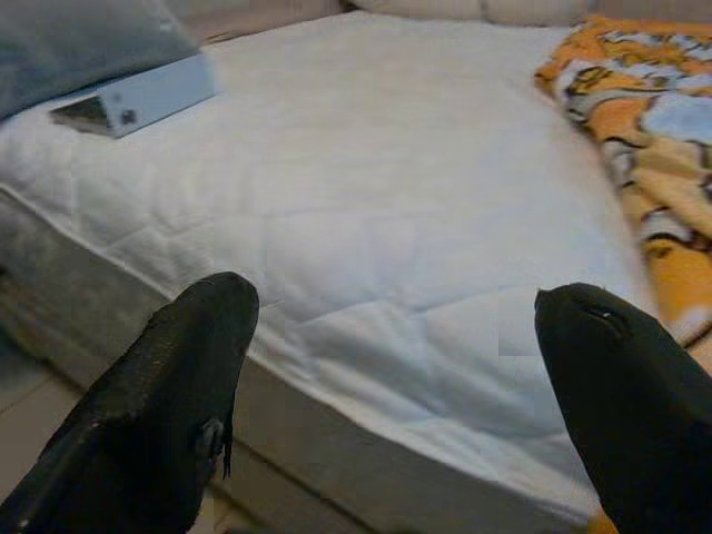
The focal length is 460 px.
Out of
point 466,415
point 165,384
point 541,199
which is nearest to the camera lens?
point 165,384

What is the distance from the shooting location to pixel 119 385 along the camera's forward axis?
6.0cm

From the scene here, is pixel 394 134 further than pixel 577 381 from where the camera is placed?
Yes

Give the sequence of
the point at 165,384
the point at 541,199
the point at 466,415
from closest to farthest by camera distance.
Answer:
the point at 165,384 < the point at 466,415 < the point at 541,199

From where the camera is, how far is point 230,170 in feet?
1.75

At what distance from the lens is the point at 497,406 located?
0.33 m

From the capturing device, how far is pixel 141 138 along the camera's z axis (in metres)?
0.62

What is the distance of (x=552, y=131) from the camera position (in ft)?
1.94

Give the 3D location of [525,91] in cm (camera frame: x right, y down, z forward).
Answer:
(26.9, -28.1, 72.4)

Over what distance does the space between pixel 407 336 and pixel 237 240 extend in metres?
0.20

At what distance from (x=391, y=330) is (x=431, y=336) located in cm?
3.3

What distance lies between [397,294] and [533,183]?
21.6cm

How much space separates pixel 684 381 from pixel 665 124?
476mm

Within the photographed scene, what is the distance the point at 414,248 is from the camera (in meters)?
0.41

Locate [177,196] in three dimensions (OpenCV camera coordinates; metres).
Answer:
(-0.204, -0.080, 0.512)

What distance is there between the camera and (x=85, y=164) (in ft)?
1.93

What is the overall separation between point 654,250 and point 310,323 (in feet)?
0.94

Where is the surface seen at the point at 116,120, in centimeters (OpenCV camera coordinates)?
(-32.2, -19.5, 60.2)

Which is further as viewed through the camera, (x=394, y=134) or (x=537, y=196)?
(x=394, y=134)

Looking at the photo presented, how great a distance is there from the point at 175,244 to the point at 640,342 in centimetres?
47.7

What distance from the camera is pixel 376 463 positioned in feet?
1.33

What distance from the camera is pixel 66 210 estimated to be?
22.09 inches

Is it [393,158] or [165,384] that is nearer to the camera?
[165,384]
